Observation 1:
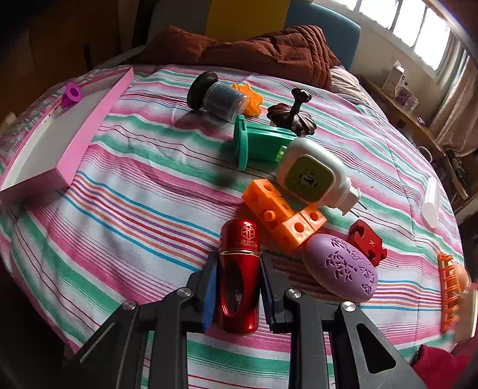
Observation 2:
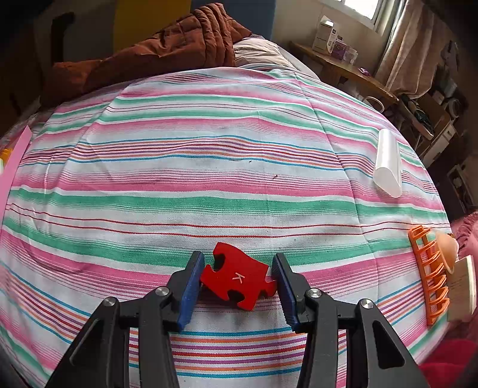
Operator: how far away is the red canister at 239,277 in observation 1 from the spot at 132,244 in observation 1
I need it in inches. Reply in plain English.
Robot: Straight-line distance, the spot at 132,244 in observation 1 to the red canister at 239,277 in observation 1: 3.2 inches.
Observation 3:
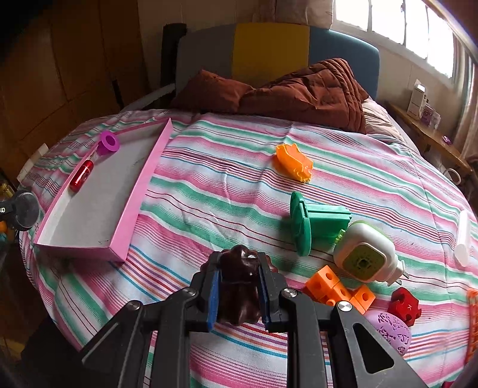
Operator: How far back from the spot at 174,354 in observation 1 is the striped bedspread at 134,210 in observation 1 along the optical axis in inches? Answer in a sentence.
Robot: The camera's distance to the striped bedspread at 134,210 in observation 1 is greater than its distance to the spot at 174,354 in observation 1 by 3.5 inches.
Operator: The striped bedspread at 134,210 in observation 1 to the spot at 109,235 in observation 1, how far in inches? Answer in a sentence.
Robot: A string stretched from the striped bedspread at 134,210 in observation 1 to the spot at 109,235 in observation 1 would measure 1.2 inches.
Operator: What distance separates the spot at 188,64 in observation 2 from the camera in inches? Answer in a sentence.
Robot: From where the picture was taken, the spot at 188,64 in observation 2 is about 10.7 inches away.
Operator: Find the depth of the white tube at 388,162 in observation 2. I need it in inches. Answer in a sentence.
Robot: Measured from the camera, the white tube at 388,162 in observation 2 is 6.9 inches away.
